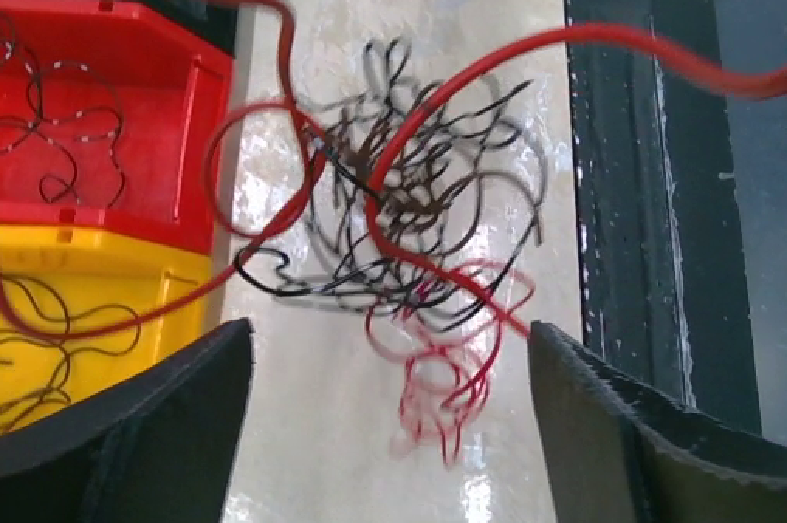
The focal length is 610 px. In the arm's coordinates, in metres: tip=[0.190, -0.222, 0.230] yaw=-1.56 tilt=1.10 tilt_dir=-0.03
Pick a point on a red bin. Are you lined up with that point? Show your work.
Red bin: pixel (149, 191)
Going straight down, the gripper lands at: (374, 372)
Offset right in the picture: about -0.138 m
Offset up in the picture: about 0.105 m
Picture right, in the arm's axes = (cos(yaw), sin(yaw)) = (cos(-1.56), sin(-1.56)) = (0.011, -1.000)
Picture up, in the arm's axes = (-sin(yaw), cos(yaw)) = (1.000, 0.011)
Move = offset right * picture right + offset up * picture up = -0.138 * (0.011, -1.000) + 0.105 * (1.000, 0.011) = (0.103, 0.139) m
Goal = tip + move = (0.190, -0.222) + (0.103, 0.139) = (0.293, -0.083) m
Distance to move = sqrt(0.103^2 + 0.139^2) = 0.173 m
Lined up (within 0.02 m)? 0.173 >= 0.02, so no
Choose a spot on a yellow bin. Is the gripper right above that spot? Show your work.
Yellow bin: pixel (72, 268)
Going straight down, the gripper lands at: (374, 372)
Offset right in the picture: about -0.165 m
Offset up in the picture: about 0.053 m
Picture right, in the arm's axes = (cos(yaw), sin(yaw)) = (cos(-1.56), sin(-1.56)) = (0.011, -1.000)
Picture up, in the arm's axes = (-sin(yaw), cos(yaw)) = (1.000, 0.011)
Move = offset right * picture right + offset up * picture up = -0.165 * (0.011, -1.000) + 0.053 * (1.000, 0.011) = (0.051, 0.166) m
Goal = tip + move = (0.190, -0.222) + (0.051, 0.166) = (0.241, -0.056) m
Distance to move = sqrt(0.051^2 + 0.166^2) = 0.174 m
Lined up (within 0.02 m)? 0.174 >= 0.02, so no
